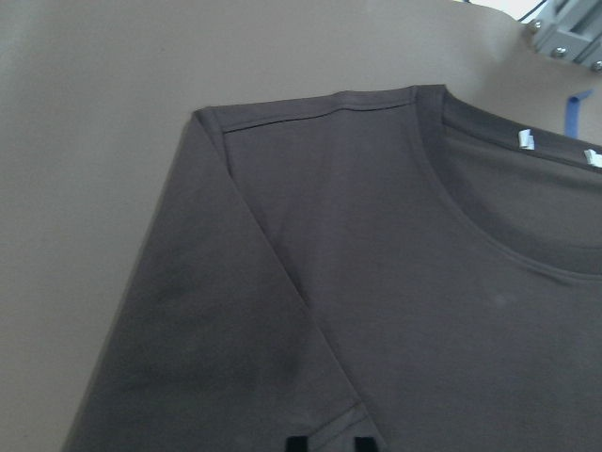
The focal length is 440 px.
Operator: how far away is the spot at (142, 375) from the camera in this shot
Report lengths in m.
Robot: 0.206 m
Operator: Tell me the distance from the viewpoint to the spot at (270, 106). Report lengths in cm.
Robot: 27.2 cm
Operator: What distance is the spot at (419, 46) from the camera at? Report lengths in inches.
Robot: 12.2 in
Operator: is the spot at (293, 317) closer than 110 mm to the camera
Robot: no
